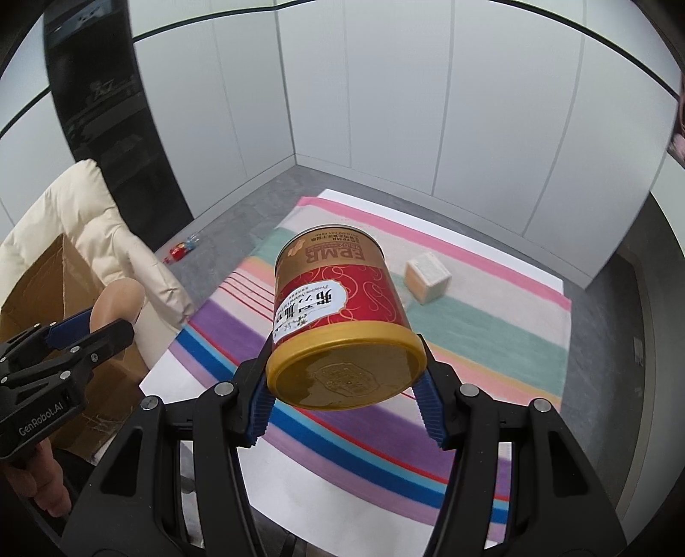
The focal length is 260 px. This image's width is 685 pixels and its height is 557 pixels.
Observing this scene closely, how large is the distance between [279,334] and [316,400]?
3.2 centimetres

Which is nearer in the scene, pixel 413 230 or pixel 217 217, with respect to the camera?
pixel 413 230

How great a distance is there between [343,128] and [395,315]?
4.340ft

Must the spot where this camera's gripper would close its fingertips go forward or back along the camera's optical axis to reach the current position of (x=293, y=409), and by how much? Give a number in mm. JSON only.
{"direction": "forward", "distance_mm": 155}

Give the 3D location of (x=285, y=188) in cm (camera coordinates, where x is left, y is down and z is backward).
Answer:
(32.1, -45.5, -140.2)

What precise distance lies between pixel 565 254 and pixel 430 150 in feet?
2.512

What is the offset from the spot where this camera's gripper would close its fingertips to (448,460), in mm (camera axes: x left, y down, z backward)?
(-121, 185, -100)

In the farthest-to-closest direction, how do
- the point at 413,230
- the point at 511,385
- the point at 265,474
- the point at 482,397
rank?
the point at 413,230 > the point at 511,385 > the point at 265,474 > the point at 482,397

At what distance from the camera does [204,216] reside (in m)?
1.209

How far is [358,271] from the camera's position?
0.093 meters

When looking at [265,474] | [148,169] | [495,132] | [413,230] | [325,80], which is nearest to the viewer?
[265,474]

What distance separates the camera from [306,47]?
93.3cm

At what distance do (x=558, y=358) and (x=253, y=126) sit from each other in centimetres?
149.2

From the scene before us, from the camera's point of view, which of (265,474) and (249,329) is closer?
(265,474)

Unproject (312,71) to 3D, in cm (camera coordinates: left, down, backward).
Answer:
(15.1, -97.8, -103.0)

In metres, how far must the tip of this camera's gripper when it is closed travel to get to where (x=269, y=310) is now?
0.270

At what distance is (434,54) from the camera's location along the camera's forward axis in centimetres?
68.4

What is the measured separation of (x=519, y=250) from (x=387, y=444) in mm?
1124

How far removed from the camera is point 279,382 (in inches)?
3.12

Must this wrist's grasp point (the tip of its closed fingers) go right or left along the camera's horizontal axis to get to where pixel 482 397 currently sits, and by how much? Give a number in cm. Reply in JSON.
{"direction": "right", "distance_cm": 4.3}

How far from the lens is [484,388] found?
28.1 centimetres

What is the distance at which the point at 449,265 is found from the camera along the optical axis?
0.416 metres

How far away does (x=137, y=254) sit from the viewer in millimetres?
372

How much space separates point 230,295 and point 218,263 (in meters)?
0.772

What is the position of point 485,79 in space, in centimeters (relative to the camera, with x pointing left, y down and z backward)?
(-50.2, -66.8, -64.6)

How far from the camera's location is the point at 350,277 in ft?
0.296

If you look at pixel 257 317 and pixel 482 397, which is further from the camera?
pixel 257 317
